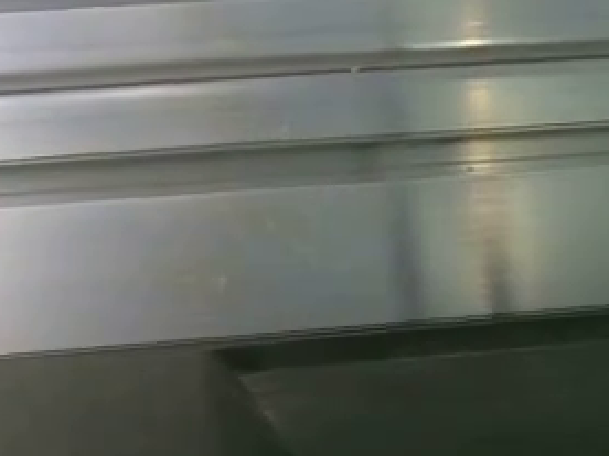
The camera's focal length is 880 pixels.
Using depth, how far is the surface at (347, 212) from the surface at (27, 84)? 77 mm.
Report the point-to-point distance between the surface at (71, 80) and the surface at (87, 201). 28 mm.
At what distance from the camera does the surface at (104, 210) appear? 198 mm.
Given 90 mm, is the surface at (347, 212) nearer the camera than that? No.
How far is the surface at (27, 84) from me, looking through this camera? 184 mm.
